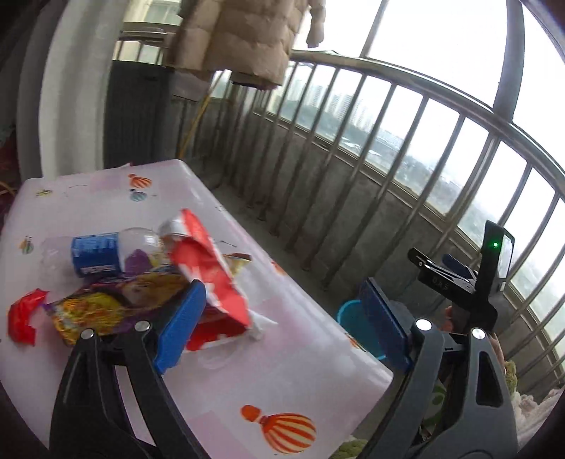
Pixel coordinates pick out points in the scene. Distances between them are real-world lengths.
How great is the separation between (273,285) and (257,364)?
0.141m

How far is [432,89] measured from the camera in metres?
0.512

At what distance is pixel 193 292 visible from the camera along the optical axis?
9.8cm

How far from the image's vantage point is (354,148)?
86.7cm

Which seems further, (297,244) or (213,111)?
(213,111)

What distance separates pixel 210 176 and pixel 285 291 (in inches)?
49.58

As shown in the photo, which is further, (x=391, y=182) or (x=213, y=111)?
(x=213, y=111)

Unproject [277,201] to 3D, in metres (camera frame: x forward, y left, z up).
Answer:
(1.306, 0.041, 0.156)

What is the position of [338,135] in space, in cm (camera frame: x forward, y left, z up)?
(87.6, -24.1, 40.4)

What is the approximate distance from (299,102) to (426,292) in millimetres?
1108

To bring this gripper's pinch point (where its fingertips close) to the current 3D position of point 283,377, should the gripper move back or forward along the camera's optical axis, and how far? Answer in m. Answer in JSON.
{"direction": "forward", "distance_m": 0.094}

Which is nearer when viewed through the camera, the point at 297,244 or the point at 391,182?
the point at 391,182

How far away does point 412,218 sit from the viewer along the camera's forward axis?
693 mm

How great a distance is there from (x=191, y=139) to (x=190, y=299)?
1.806m

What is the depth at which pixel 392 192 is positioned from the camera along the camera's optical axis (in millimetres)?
833

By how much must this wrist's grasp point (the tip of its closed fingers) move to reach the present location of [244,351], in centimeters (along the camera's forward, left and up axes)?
(11.2, 5.0, -12.4)

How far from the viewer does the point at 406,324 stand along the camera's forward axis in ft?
0.244

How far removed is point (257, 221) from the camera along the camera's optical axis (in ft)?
4.456

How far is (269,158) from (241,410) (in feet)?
4.209

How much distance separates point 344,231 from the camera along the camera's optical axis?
100.3cm

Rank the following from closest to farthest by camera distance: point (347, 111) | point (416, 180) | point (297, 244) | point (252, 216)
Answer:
point (416, 180) → point (347, 111) → point (297, 244) → point (252, 216)

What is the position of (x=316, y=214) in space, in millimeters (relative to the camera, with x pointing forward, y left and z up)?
(1105, -168, 62)

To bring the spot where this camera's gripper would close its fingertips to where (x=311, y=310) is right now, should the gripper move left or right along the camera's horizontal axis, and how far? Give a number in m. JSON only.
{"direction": "right", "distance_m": 0.046}

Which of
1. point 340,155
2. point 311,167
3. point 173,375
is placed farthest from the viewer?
point 311,167

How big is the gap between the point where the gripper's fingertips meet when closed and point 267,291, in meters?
0.219

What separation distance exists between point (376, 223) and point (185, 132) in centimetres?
150.8

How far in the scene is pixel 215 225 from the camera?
1.397 feet
